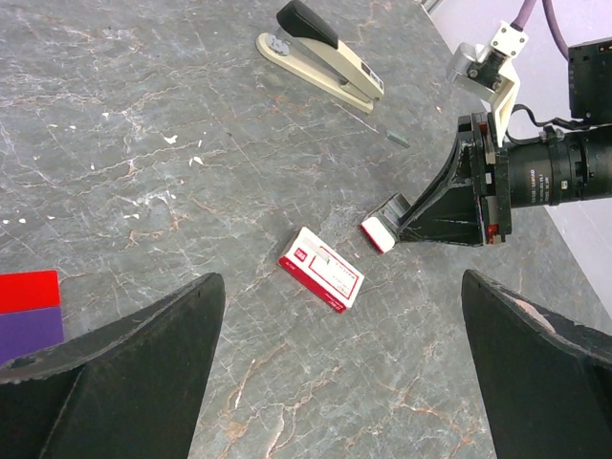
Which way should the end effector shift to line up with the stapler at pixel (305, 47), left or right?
left
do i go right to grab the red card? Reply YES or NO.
NO
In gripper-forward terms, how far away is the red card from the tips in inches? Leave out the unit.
0.8
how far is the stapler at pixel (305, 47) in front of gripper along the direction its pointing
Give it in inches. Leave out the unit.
14.9
